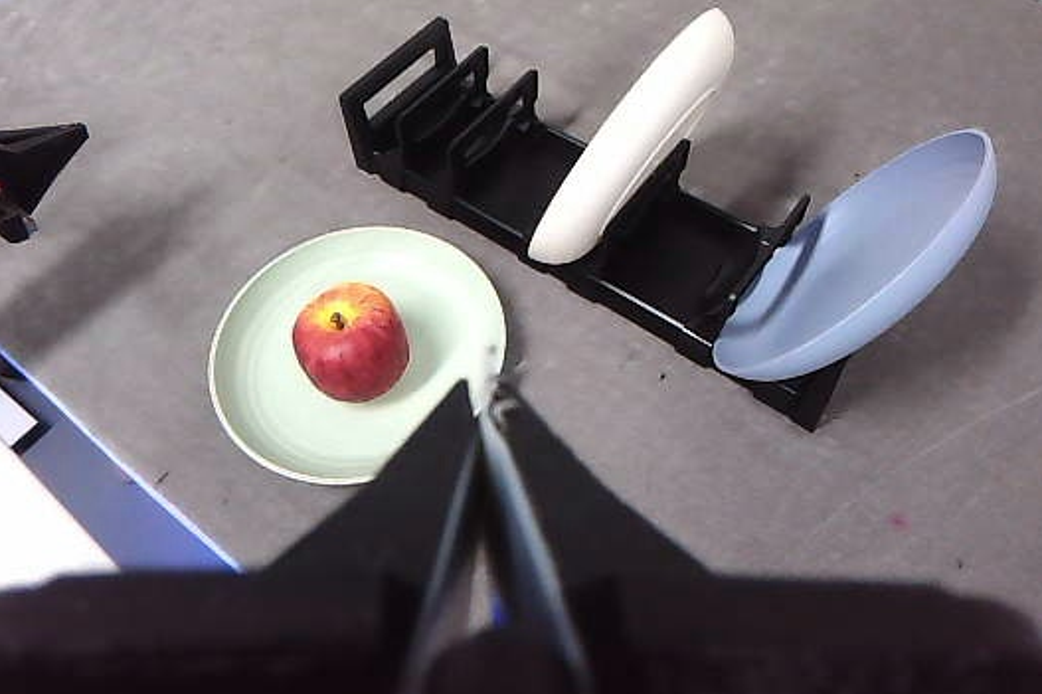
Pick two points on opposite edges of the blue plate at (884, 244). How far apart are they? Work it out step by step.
Physical size ≈ 18.0 cm
Opposite edges: (732, 374), (994, 150)
Size in the image = √((994 - 732)² + (374 - 150)²) = 345 px
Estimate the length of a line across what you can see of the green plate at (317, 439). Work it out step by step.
Physical size ≈ 19.8 cm
Opposite edges: (232, 438), (467, 257)
Size in the image = √((467 - 232)² + (438 - 257)²) = 297 px
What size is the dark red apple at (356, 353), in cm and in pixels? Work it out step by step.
Physical size ≈ 7.4 cm
Opposite edges: (325, 291), (377, 395)
Size in the image = √((377 - 325)² + (395 - 291)²) = 116 px
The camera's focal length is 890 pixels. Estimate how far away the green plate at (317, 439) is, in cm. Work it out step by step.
Depth = focal length × physical size / size in the image = 890 × 19.8 / 297 = 59.3 cm
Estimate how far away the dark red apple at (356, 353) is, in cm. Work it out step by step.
Depth = focal length × physical size / size in the image = 890 × 7.4 / 116 = 56.8 cm
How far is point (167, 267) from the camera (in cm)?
67.4
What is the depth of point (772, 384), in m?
0.560
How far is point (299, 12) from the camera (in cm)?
85.5
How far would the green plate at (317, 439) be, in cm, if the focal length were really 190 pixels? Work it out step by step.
Depth = focal length × physical size / size in the image = 190 × 19.8 / 297 = 12.7 cm
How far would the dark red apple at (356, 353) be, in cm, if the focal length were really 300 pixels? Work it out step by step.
Depth = focal length × physical size / size in the image = 300 × 7.4 / 116 = 19.1 cm
